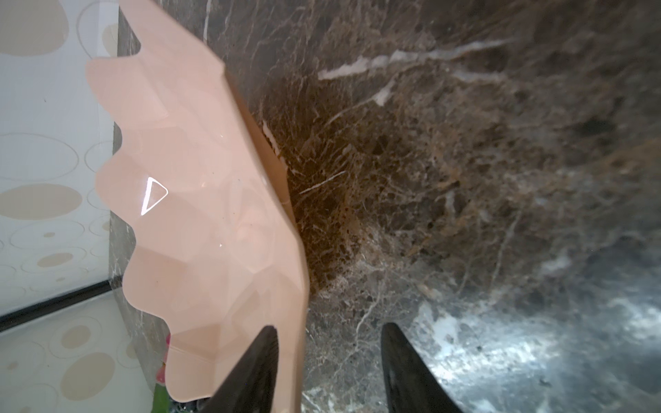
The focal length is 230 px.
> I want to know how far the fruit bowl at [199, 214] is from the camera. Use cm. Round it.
19 centimeters.
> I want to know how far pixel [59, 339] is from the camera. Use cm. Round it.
66 centimeters.
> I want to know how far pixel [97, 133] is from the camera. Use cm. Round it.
40 centimeters.
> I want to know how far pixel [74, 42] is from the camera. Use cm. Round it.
30 centimeters.
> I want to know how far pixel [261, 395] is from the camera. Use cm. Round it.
7 centimeters.
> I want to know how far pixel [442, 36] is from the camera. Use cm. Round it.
9 centimeters.
